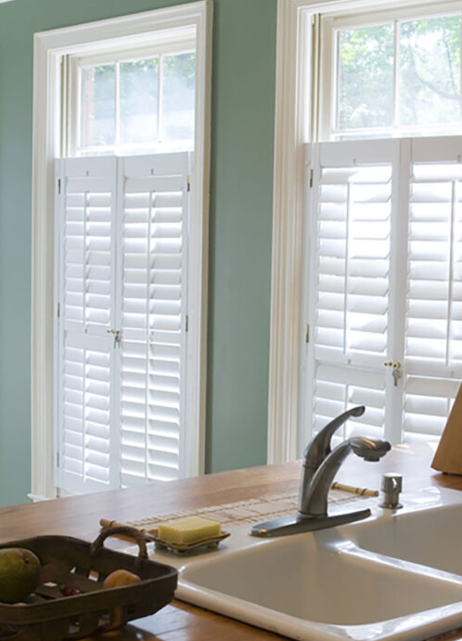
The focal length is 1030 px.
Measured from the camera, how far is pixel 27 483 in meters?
4.86

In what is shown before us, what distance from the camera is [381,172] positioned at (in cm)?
343

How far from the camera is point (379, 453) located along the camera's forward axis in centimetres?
172

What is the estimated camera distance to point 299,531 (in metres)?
1.78

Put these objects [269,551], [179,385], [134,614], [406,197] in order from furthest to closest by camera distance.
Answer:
[179,385]
[406,197]
[269,551]
[134,614]

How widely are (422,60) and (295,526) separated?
209cm

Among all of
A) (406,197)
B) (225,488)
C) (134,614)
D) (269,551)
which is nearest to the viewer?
(134,614)

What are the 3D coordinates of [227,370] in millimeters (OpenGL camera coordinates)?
(-14, -191, -3951)

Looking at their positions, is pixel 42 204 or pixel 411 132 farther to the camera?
pixel 42 204

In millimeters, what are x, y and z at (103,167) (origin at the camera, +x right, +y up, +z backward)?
(-537, 646, -4359)

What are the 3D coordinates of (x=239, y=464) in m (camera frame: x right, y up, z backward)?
(0.03, -0.55, -3.91)

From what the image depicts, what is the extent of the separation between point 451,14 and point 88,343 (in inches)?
82.0

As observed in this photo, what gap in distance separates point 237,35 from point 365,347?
4.21 feet

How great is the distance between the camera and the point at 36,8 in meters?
4.69

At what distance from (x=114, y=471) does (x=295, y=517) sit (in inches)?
102

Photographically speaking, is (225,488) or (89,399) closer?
(225,488)

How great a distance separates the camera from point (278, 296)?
3742mm

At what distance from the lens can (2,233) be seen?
4.92 m

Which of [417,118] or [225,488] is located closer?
[225,488]

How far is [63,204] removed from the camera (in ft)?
15.0

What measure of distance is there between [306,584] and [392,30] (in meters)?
2.29

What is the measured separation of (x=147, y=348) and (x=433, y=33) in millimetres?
1684

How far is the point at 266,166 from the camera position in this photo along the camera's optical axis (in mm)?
3774
